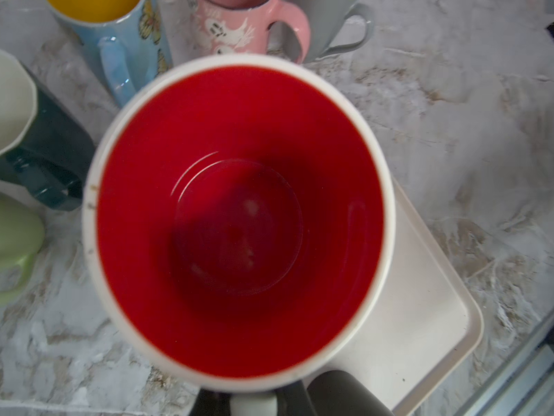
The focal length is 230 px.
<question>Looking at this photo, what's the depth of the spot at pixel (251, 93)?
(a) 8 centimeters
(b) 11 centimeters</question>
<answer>a</answer>
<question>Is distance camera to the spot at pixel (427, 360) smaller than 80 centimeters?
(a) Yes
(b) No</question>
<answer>a</answer>
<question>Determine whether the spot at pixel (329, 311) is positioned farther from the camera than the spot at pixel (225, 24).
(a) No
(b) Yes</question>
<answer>a</answer>
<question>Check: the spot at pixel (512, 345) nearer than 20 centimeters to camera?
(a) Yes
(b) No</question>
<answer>b</answer>
